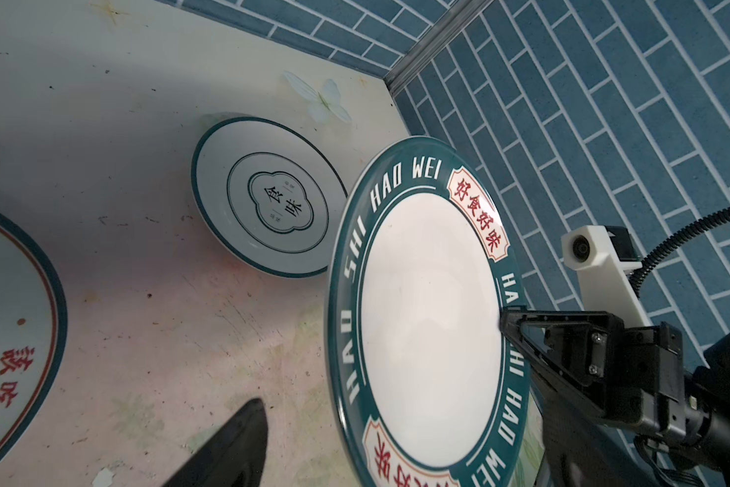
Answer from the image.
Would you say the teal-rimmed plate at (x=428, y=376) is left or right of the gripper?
Right
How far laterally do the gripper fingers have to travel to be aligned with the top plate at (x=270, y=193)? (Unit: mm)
143 millimetres to the left
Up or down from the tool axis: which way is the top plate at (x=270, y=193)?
Down
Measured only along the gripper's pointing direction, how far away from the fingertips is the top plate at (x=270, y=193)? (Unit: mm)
279 millimetres
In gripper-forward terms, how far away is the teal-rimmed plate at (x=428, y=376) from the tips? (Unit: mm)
56 millimetres
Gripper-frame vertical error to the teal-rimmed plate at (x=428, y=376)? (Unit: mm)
56 millimetres down
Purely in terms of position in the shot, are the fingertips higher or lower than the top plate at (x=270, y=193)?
Lower
